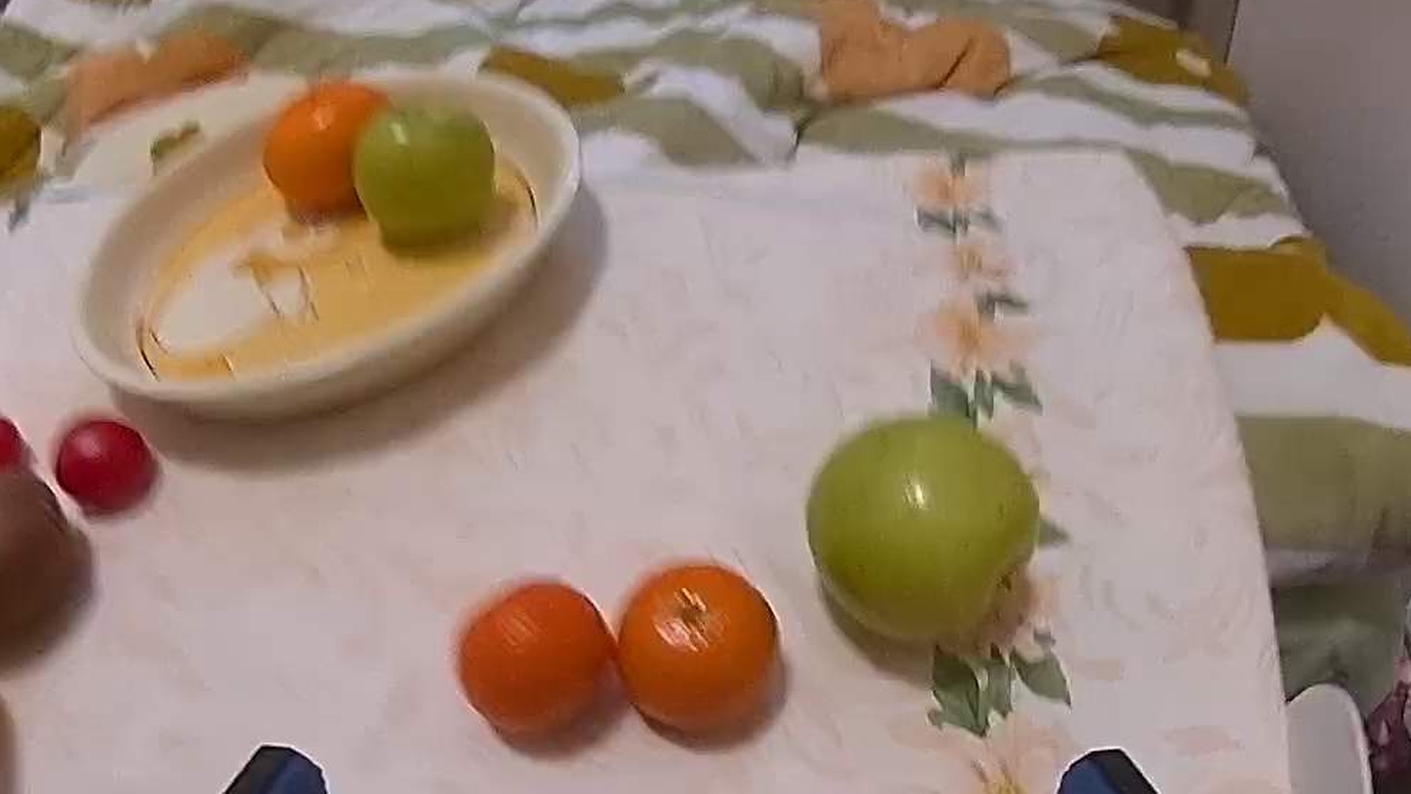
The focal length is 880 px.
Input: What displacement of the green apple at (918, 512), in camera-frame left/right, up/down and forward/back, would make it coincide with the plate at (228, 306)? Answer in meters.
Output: left: 0.221 metres; up: 0.077 metres; forward: 0.107 metres
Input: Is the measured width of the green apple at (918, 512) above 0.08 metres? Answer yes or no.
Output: no
